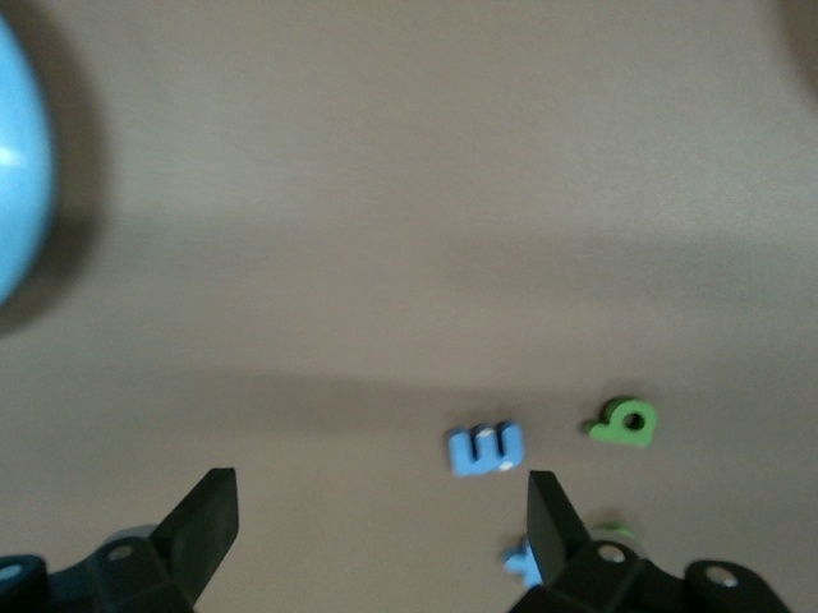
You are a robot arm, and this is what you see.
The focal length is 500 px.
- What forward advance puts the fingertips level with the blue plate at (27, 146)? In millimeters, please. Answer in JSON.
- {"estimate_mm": 63}
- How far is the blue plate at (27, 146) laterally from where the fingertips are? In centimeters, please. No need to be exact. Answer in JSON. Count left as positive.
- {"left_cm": 16}
